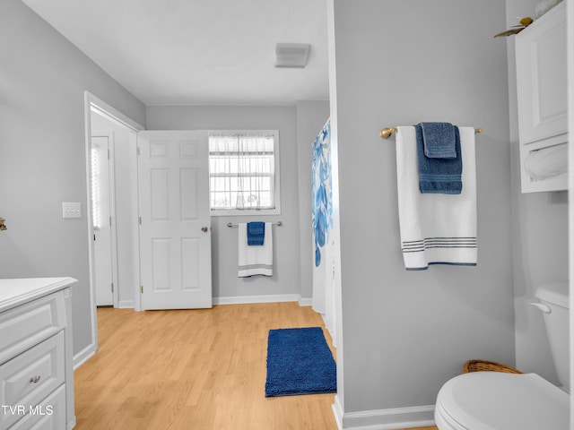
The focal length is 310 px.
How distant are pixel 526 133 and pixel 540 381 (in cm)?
93

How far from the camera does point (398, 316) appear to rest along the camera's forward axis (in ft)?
4.86

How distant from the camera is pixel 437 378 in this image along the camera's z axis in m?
1.49

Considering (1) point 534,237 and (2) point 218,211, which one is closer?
(1) point 534,237

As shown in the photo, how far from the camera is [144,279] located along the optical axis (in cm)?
342

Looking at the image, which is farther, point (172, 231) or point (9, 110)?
point (172, 231)

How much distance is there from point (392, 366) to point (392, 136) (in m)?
1.09

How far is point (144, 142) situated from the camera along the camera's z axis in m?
3.40

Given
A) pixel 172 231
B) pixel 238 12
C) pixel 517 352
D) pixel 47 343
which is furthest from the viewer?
pixel 172 231

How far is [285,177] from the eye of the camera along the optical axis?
12.1ft

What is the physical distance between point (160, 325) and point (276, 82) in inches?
103

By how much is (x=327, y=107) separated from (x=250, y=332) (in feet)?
8.32

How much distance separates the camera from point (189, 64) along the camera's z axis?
267 cm

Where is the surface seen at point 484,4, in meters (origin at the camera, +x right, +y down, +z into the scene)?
(0.95, -1.01, 1.50)

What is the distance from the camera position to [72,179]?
2.23 meters

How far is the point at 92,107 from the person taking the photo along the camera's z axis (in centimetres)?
259

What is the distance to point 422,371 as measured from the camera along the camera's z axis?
1483 millimetres

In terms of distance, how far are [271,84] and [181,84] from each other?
35.1 inches

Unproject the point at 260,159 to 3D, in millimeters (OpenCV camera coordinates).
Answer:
(-311, -649, 3658)

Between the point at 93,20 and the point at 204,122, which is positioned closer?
the point at 93,20

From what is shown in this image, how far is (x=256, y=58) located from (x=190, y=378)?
2.47 m

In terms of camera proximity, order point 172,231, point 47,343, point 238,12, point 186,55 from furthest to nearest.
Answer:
point 172,231 → point 186,55 → point 238,12 → point 47,343

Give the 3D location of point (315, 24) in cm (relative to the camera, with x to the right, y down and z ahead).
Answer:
(19, -131, 214)
